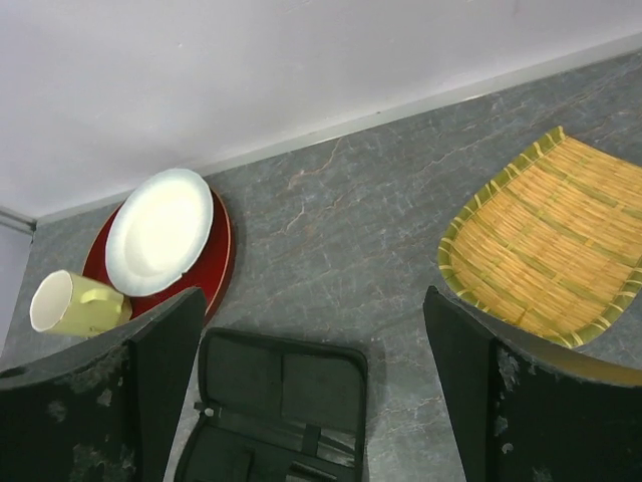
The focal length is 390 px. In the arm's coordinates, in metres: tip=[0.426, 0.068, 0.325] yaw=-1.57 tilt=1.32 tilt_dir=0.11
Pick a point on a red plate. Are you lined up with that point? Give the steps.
Red plate: at (211, 273)
Spot straight below the gripper: (438, 376)
Error right in the picture ≈ -0.293 m
Error up in the picture ≈ 0.153 m
Picture right, in the arm's axes = (cos(yaw), sin(yaw)) = (cos(-1.57), sin(-1.57)) = (0.001, -1.000)
Picture up, in the arm's axes = (-sin(yaw), cos(yaw)) = (1.000, 0.001)
Move = error right × picture right + error up × picture up = -0.293 × (0.001, -1.000) + 0.153 × (1.000, 0.001) = (0.153, 0.293) m
Goal = tip + move = (0.426, 0.068) + (0.153, 0.293) = (0.579, 0.361) m
Length of the move = √(0.153² + 0.293²) = 0.331 m
Lined up (within 0.02 m)? 0.331 ≥ 0.02, so no
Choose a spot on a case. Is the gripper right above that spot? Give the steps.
Case: at (282, 409)
Spot straight below the gripper: (438, 376)
Error right in the picture ≈ -0.177 m
Error up in the picture ≈ -0.028 m
Picture right, in the arm's axes = (cos(yaw), sin(yaw)) = (cos(-1.57), sin(-1.57)) = (0.001, -1.000)
Picture up, in the arm's axes = (-sin(yaw), cos(yaw)) = (1.000, 0.001)
Move = error right × picture right + error up × picture up = -0.177 × (0.001, -1.000) + (-0.028) × (1.000, 0.001) = (-0.028, 0.177) m
Goal = tip + move = (0.426, 0.068) + (-0.028, 0.177) = (0.398, 0.245) m
Length of the move = √((-0.028)² + 0.177²) = 0.179 m
Lined up (within 0.02 m)? 0.179 ≥ 0.02, so no
